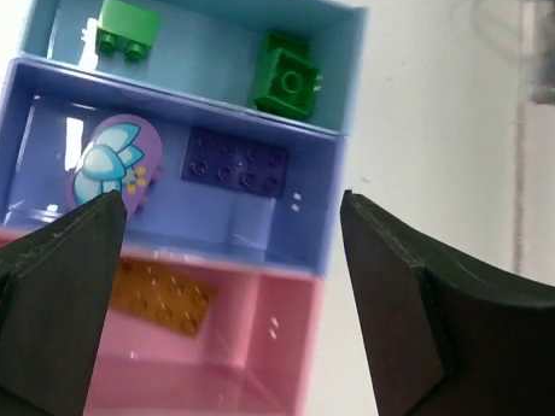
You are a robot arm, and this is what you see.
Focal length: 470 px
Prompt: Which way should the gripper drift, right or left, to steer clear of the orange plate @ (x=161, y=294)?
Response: Right

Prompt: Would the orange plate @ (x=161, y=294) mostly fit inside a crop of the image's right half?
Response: No

